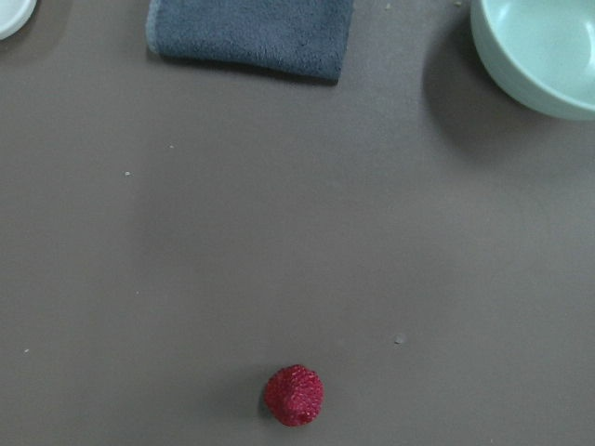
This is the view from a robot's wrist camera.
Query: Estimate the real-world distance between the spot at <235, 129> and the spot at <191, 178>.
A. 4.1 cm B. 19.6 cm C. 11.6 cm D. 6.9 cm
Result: A
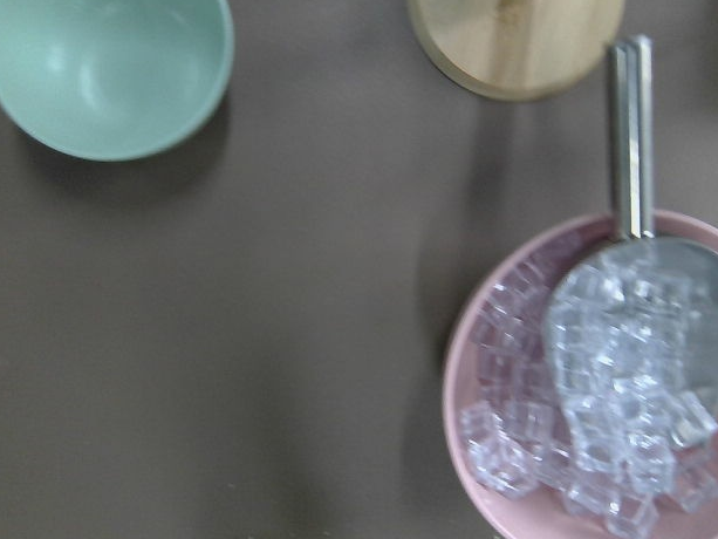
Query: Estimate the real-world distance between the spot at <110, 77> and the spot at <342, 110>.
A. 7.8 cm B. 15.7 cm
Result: B
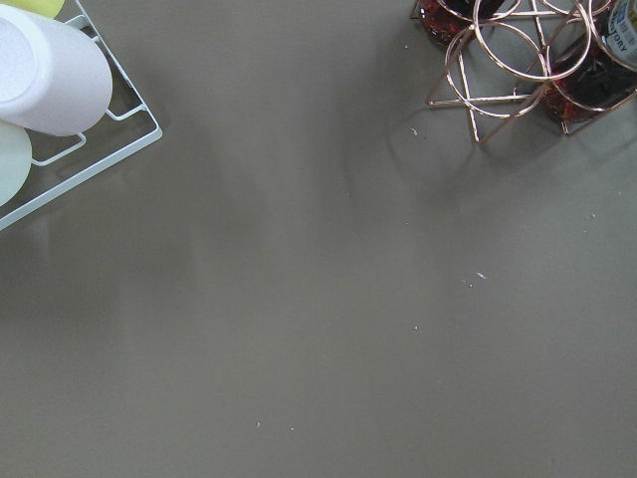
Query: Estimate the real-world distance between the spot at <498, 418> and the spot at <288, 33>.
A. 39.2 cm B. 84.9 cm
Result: A
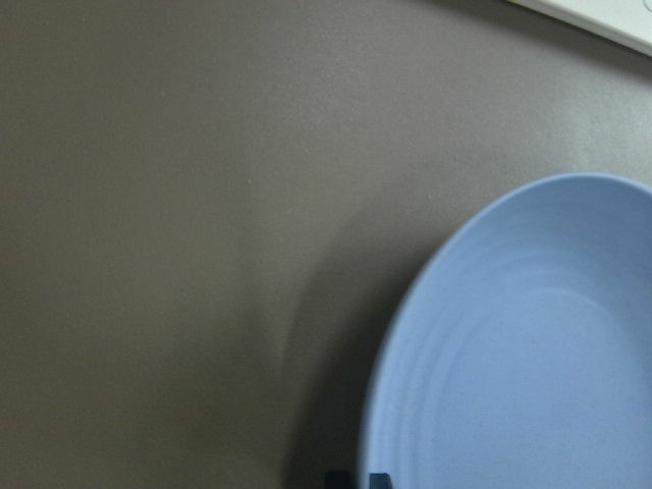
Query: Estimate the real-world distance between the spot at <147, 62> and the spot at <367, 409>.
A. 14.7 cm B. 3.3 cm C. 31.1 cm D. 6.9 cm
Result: A
